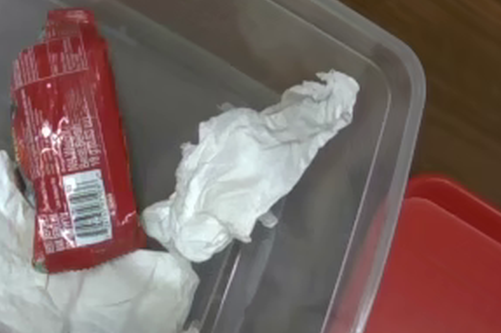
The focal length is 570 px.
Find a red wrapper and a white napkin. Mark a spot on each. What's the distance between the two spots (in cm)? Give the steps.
Red wrapper: pixel (67, 129), depth ≈ 24.9 cm
White napkin: pixel (72, 325), depth ≈ 25.8 cm
Difference across the image ≈ 8.7 cm
Depth difference = 25.8 - 24.9 = 0.9 cm
Straight-line distance = √(difference across the image² + depth difference²) = √(8.7² + 0.9²) = 8.7 cm
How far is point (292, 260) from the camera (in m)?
0.29
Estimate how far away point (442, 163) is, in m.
0.38
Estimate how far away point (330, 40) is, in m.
0.24
